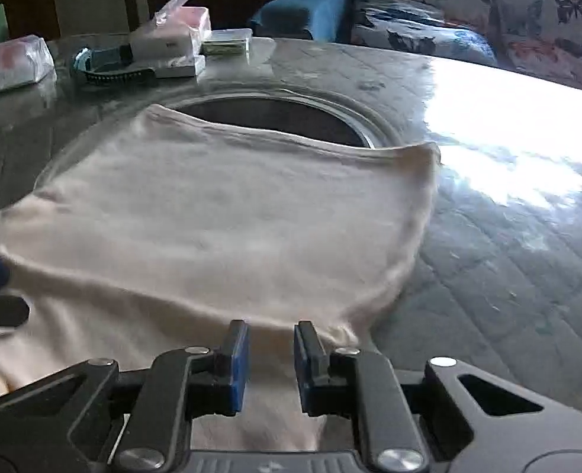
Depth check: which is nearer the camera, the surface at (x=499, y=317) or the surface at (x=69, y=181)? the surface at (x=499, y=317)
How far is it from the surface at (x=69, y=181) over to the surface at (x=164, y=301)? roughly 0.165 m
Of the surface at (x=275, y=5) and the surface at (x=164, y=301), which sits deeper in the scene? the surface at (x=275, y=5)
